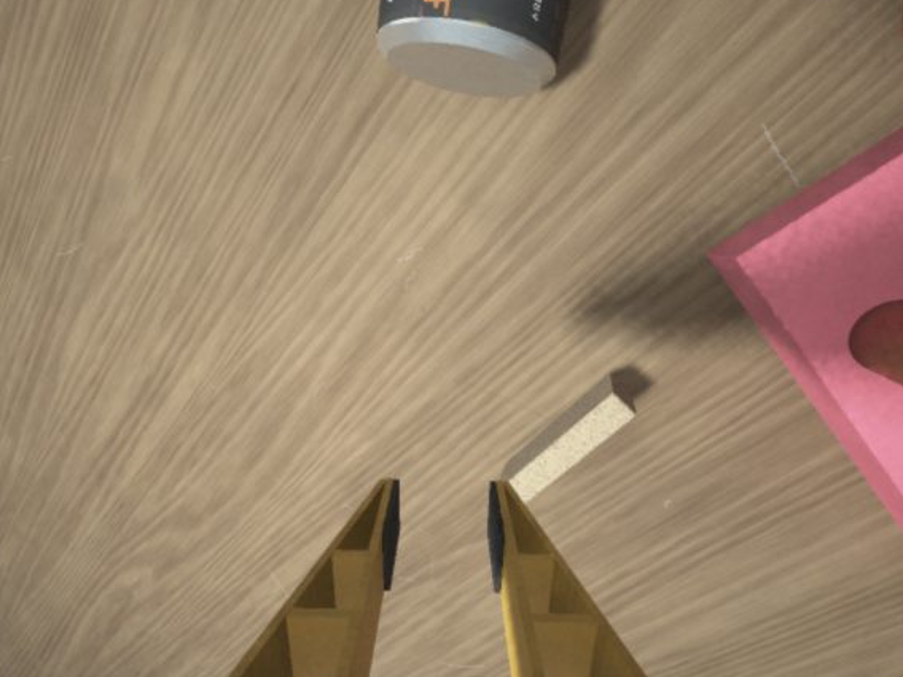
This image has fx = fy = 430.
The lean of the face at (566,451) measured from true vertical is 90 degrees.
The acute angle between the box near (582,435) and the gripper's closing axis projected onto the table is 51 degrees.
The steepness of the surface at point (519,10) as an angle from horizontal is 42 degrees.
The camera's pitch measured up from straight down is 21 degrees.
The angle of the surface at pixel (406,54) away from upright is 0 degrees.
